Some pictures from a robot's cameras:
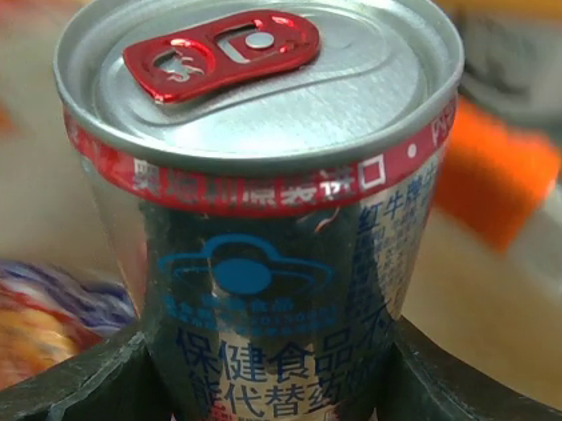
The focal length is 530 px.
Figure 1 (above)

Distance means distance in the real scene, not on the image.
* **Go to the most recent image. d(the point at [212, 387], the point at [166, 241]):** 4 cm.
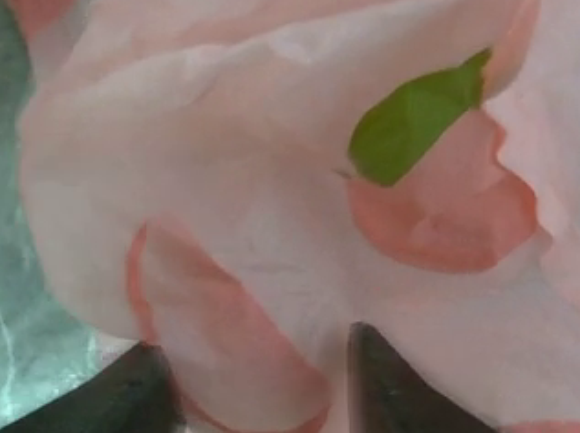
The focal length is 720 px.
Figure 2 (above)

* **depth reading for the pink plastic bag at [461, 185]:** 18 cm.
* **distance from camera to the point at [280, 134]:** 17 cm.
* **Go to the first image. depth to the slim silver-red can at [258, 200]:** 6 cm.
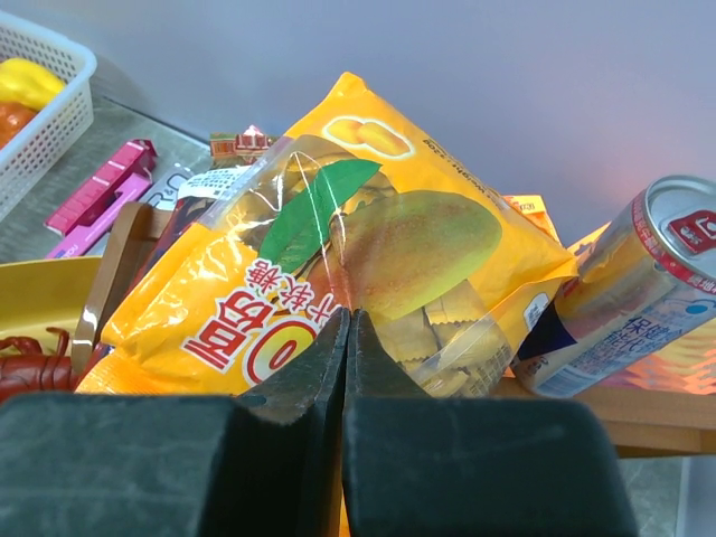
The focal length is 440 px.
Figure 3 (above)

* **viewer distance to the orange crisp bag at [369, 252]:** 16 cm.
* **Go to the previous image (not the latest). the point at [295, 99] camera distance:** 17 cm.
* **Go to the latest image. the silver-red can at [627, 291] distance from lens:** 17 cm.
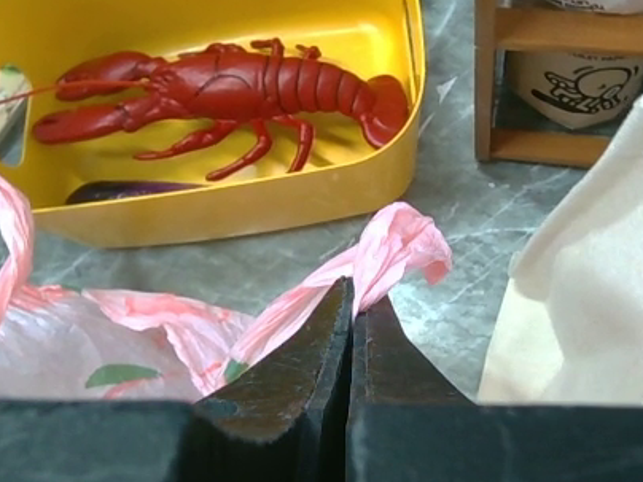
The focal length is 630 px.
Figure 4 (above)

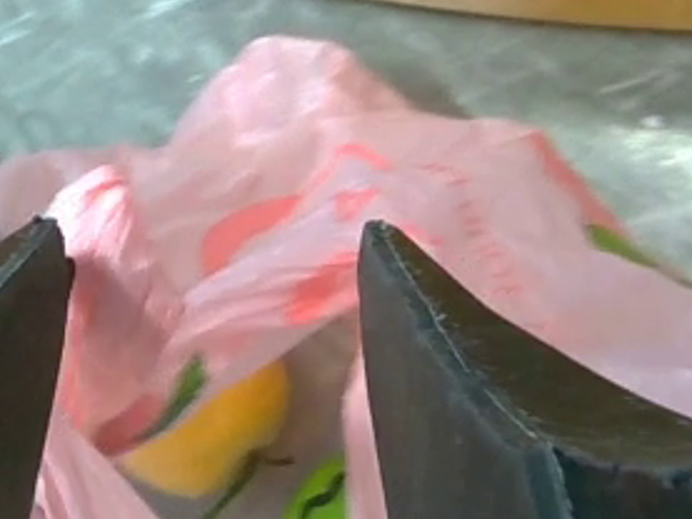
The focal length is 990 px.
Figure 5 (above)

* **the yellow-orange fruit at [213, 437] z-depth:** 39 cm.
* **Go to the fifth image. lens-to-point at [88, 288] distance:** 16 cm.
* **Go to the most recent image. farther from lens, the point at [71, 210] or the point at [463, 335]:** The point at [71, 210].
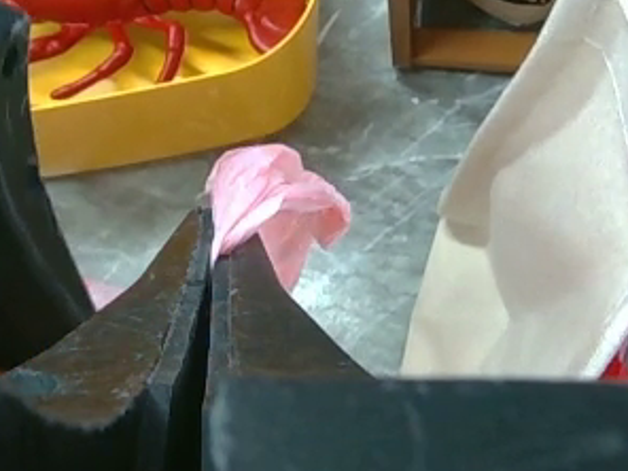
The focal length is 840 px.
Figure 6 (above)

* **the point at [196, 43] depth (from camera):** 50 cm.
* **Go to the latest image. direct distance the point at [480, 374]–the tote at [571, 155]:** 15 cm.
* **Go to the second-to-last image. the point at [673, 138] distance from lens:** 39 cm.
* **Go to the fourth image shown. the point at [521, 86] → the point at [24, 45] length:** 37 cm.
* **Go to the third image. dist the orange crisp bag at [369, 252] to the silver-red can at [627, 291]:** 10 cm.
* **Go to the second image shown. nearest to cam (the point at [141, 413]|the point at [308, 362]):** The point at [141, 413].
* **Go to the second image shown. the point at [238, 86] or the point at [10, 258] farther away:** The point at [10, 258].
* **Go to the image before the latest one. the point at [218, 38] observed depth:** 47 cm.
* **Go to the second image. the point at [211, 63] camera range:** 16 cm.
